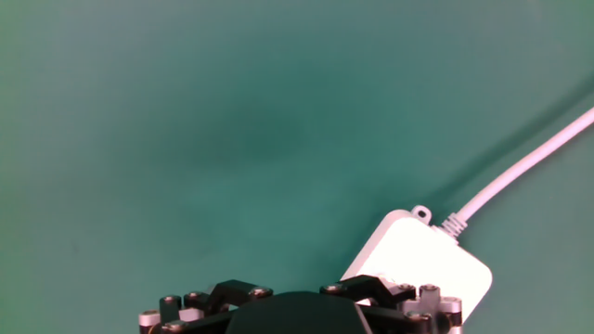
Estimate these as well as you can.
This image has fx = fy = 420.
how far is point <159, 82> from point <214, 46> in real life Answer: approx. 4.3 cm
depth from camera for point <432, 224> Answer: approx. 28.3 cm
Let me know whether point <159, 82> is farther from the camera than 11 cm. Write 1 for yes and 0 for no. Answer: 1
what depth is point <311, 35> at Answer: approx. 27.2 cm
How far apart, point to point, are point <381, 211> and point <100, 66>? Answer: approx. 20.8 cm
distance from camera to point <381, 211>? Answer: approx. 28.2 cm
